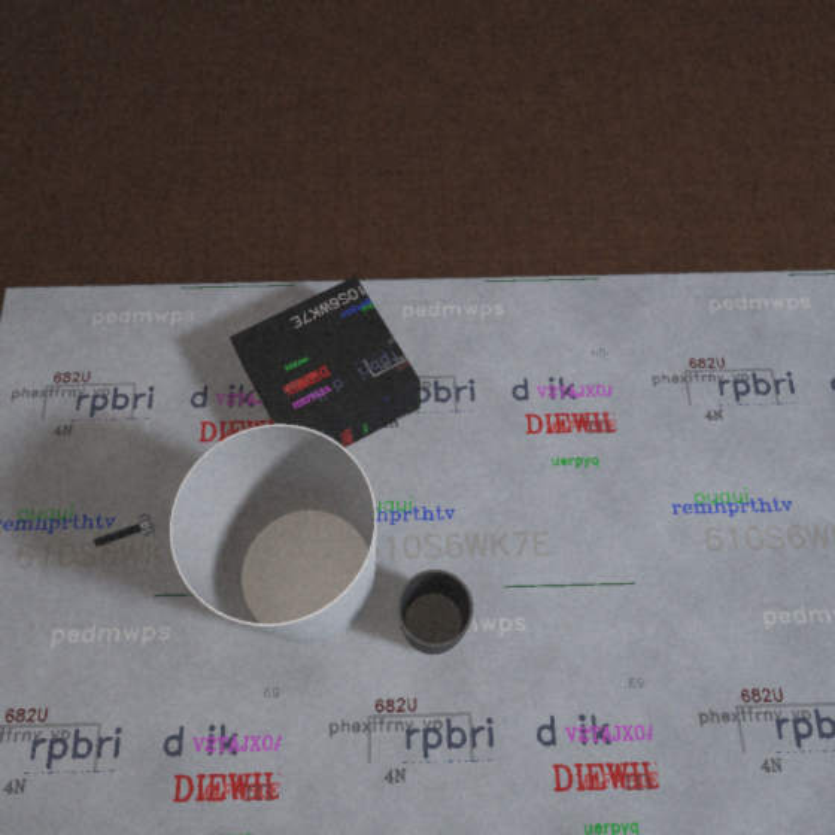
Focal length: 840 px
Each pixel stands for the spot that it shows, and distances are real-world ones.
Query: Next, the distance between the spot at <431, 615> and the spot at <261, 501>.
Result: ~0.13 m
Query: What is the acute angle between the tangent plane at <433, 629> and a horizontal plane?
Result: ~0°
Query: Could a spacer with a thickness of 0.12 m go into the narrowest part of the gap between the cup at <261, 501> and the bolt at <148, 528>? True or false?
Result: false
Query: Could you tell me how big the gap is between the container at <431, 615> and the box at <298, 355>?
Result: ~0.11 m
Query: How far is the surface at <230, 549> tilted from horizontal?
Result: ~87°
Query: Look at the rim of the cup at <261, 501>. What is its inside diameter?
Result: ~0.10 m
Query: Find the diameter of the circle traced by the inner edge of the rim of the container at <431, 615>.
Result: ~0.04 m
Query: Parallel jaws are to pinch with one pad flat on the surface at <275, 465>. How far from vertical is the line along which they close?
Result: ~87°
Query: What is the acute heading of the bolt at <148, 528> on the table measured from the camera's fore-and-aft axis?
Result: ~69°
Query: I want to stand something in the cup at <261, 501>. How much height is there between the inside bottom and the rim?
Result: ~0.13 m
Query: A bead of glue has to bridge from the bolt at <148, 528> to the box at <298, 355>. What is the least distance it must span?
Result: ~0.10 m
